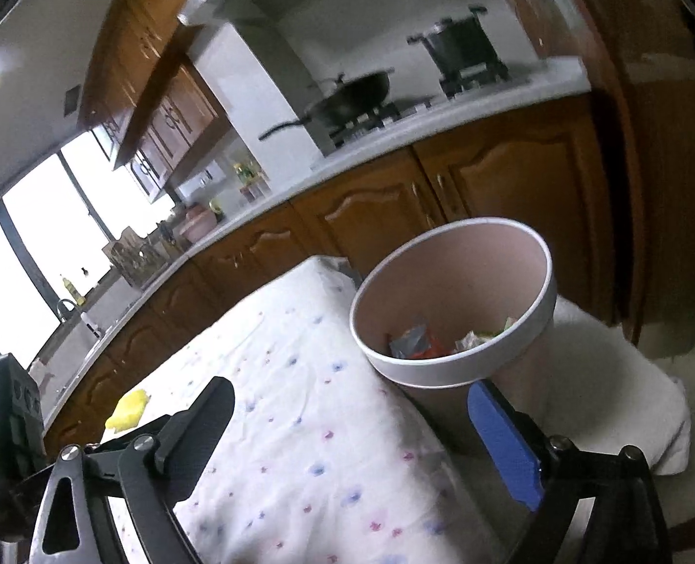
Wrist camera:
### What is the distance between the camera and point [186, 419]? [metres] A rough figure will do.
0.08

### I need to know which is nearer the camera, the bin at [440, 375] or point [399, 335].
bin at [440, 375]

### Tell me the distance between the camera and point [548, 263]. [metres] A rough figure will do.
0.20

### Depth check: which is nearer the camera, point [376, 416] or point [382, 270]?
point [376, 416]

### Give the 3D distance separating the bin at [440, 375] and point [382, 270]. [metres] A rough figure will do.
0.17

